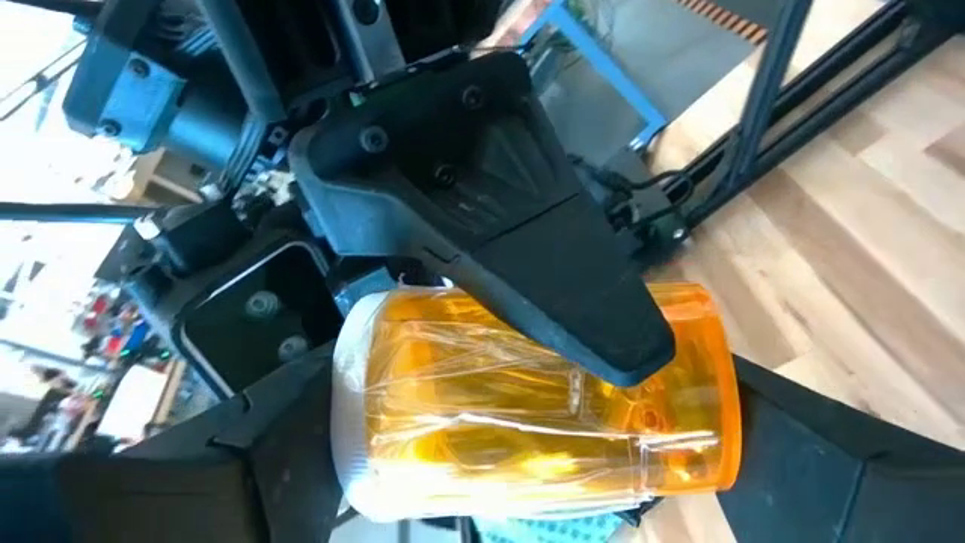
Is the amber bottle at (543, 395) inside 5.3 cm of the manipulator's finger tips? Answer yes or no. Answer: yes
